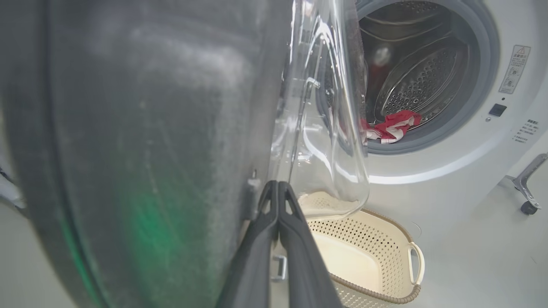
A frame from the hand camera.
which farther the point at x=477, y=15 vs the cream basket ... the cream basket
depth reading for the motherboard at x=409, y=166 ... not in frame
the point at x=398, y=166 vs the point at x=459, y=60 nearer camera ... the point at x=459, y=60
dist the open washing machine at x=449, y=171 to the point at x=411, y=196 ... 9.6cm
